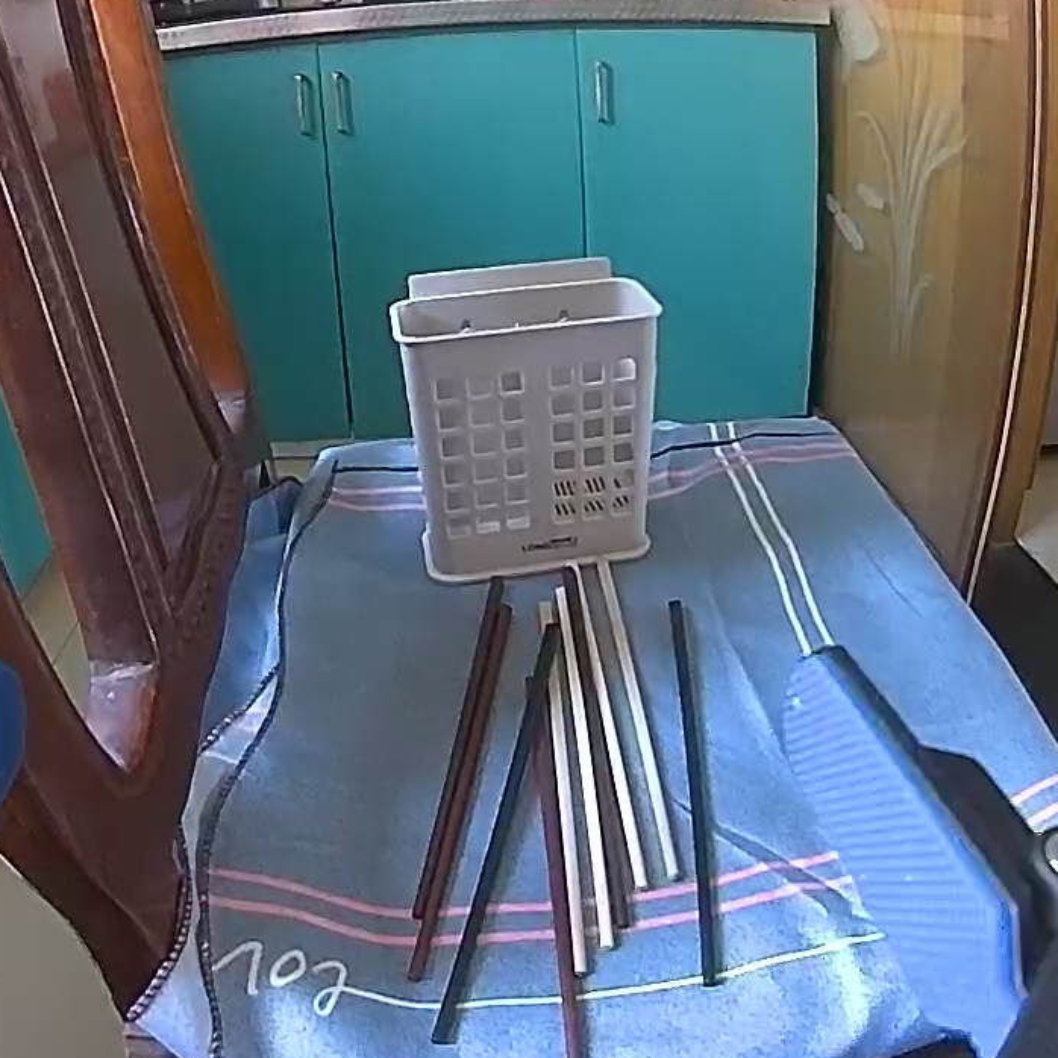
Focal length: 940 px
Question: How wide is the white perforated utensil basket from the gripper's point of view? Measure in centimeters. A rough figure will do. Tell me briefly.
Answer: Around 13 cm across.

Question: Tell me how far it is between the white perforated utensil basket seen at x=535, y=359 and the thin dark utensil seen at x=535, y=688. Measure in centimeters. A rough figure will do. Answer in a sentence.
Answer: The distance is about 17 cm.

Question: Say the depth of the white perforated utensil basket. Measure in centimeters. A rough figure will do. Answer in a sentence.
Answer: That's 49 cm.

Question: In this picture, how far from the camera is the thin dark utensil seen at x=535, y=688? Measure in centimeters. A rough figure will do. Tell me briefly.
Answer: About 45 cm.

